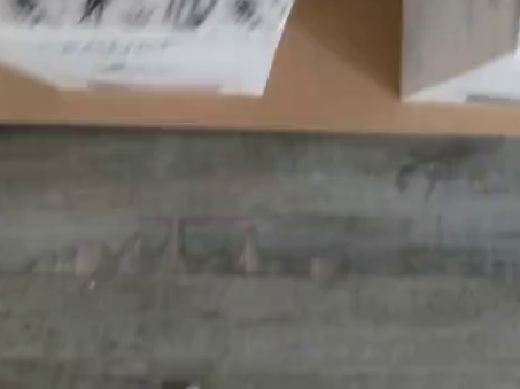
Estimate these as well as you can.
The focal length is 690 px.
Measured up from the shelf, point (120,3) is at 183 mm.
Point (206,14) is 183 mm above the shelf.
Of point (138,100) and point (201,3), point (138,100) is lower.
